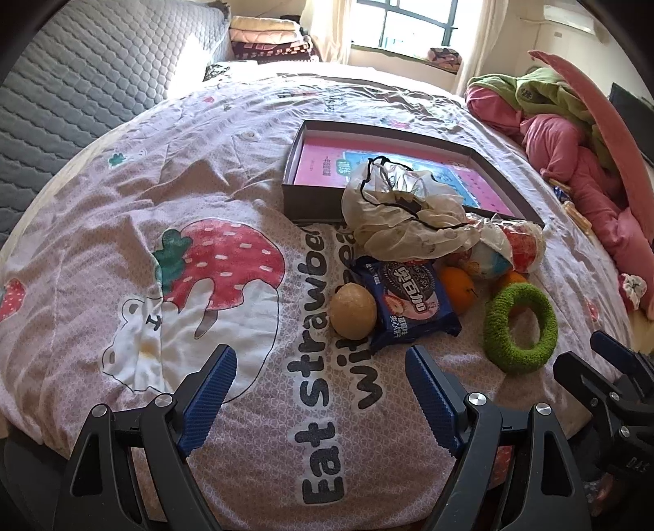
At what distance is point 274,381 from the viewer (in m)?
0.134

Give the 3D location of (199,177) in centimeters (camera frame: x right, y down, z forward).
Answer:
(-14.6, -12.2, 25.4)

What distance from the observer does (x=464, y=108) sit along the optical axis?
73.3 centimetres

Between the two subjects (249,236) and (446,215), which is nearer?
(446,215)

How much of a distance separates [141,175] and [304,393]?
332 mm

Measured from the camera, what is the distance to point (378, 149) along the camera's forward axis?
0.344 meters

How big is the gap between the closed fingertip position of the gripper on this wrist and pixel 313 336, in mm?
24

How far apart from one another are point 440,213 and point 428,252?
37mm

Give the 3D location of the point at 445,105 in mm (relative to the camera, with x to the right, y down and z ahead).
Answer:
(459, -656, 693)

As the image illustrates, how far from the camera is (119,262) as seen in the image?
163mm

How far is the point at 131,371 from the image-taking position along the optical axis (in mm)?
124

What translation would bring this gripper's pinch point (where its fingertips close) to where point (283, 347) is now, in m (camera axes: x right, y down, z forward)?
(-0.024, 0.006, 0.016)

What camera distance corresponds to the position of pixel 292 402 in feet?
0.420

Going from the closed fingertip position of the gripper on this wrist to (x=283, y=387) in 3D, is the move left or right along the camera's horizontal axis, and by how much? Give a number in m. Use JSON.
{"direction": "left", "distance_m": 0.022}

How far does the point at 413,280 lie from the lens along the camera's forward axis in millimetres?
165

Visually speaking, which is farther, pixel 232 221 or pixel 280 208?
pixel 280 208

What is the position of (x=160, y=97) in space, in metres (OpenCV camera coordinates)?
(-0.593, -0.667, 0.590)

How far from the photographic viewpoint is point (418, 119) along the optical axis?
0.507m

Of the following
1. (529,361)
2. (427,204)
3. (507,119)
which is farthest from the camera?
(507,119)

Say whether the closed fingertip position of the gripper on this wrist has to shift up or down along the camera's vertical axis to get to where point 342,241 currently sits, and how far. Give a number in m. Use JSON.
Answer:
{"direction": "up", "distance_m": 0.065}

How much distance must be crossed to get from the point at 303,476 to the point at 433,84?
3.333 metres

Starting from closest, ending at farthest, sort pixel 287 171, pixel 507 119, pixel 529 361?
1. pixel 529 361
2. pixel 287 171
3. pixel 507 119

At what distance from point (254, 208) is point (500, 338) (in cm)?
23.4

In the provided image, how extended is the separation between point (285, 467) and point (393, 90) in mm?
1033

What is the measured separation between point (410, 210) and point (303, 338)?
0.373 feet

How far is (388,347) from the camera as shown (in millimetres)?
153
